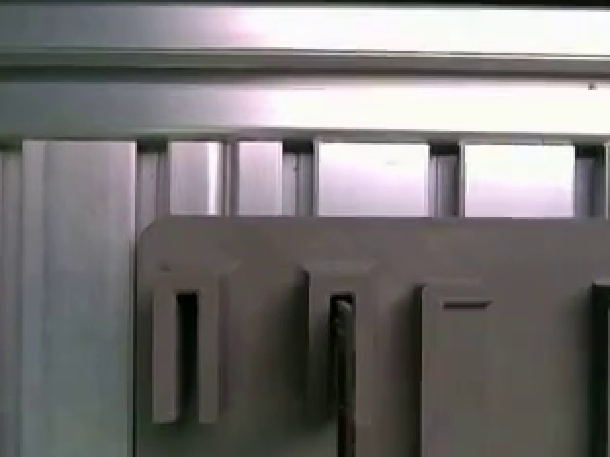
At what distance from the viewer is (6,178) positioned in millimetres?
208

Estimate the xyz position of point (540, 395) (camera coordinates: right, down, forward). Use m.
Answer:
(0.062, 0.044, 0.202)

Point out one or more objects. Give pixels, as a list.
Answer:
- ram [343,432]

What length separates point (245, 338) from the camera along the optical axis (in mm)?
201

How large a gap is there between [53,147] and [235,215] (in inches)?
2.06

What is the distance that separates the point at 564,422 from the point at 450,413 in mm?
33

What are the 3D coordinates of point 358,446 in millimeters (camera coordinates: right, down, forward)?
(14, 57, 200)

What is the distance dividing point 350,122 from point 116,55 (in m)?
0.065

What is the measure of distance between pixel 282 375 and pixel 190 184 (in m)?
0.056

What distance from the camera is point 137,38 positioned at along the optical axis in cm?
20.8

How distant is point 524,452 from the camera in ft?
0.660

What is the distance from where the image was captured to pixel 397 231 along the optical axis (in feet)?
0.665

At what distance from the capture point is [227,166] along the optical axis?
0.209m

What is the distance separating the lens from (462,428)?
0.194 metres

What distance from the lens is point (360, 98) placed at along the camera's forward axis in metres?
0.210
